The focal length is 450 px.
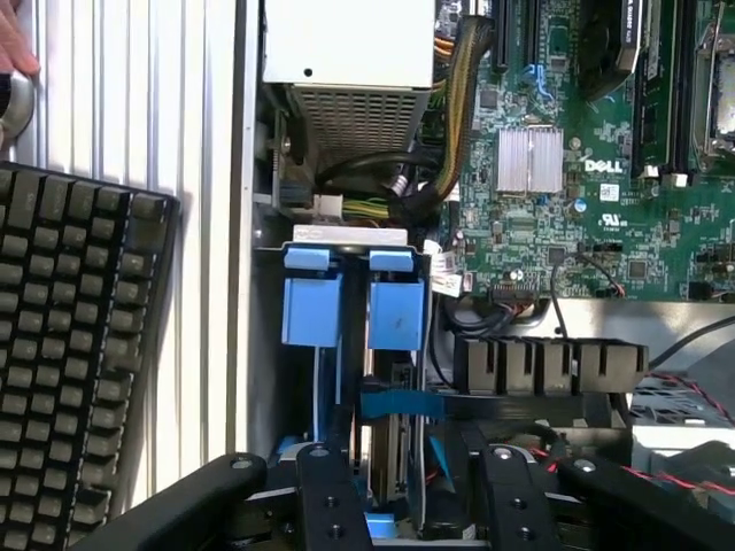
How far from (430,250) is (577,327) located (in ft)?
0.481

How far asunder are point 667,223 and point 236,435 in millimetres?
317

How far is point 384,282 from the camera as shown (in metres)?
0.178

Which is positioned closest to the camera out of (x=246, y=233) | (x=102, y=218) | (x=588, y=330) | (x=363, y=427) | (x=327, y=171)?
(x=246, y=233)

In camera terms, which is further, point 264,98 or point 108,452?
point 108,452

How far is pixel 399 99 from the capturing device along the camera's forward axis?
17.7 centimetres

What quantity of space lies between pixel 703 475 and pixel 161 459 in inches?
13.60

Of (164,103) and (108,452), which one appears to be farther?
(164,103)

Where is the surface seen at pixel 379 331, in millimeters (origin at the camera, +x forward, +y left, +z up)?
(178, -5, -20)

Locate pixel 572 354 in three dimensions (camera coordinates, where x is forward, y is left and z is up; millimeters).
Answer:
(245, -112, -40)

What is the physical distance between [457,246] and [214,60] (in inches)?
8.92

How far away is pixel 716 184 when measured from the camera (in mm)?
317

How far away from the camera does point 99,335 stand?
12.04 inches

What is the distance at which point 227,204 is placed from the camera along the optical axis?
337 millimetres

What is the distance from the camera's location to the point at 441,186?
24.2cm

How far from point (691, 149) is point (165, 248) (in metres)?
0.379

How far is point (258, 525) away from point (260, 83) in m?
0.146

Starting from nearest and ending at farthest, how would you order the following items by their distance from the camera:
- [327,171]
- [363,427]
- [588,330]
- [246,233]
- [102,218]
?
[246,233] → [363,427] → [327,171] → [102,218] → [588,330]

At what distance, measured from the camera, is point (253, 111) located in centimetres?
16.2

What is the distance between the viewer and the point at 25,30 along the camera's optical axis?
1.081ft

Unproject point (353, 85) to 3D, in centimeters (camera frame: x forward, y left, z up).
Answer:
(16.7, 0.5, 7.2)

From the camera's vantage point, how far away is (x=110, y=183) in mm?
335

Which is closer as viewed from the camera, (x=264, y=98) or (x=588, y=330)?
(x=264, y=98)
